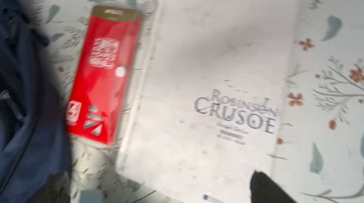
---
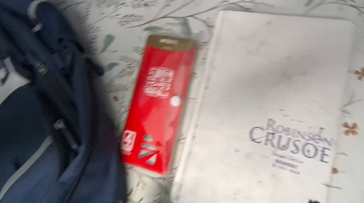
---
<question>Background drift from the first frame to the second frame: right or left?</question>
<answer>right</answer>
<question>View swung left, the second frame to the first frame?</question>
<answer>no</answer>
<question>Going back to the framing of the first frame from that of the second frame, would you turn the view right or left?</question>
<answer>right</answer>
